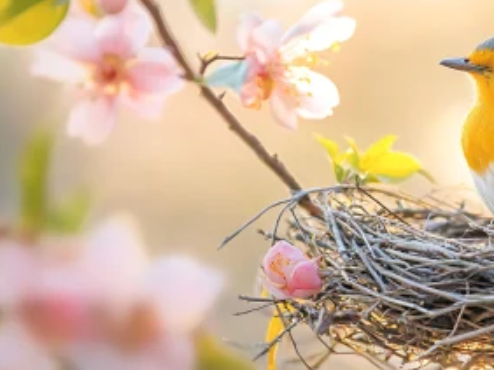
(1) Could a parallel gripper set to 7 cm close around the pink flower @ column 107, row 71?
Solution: yes
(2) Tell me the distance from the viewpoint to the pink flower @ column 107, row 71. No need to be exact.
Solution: It's about 19 in away.
